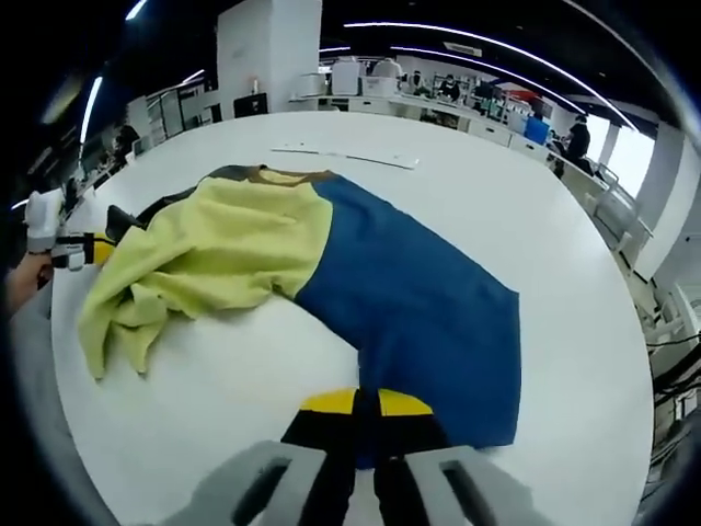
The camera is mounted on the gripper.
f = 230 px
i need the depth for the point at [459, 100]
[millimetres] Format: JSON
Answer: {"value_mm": 3445}
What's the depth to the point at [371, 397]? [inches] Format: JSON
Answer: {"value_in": 4.2}
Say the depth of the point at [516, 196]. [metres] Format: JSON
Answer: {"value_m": 0.314}
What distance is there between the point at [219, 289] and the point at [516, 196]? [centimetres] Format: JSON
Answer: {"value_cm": 43.4}
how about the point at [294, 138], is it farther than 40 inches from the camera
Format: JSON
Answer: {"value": false}
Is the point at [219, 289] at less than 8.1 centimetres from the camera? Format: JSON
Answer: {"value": false}
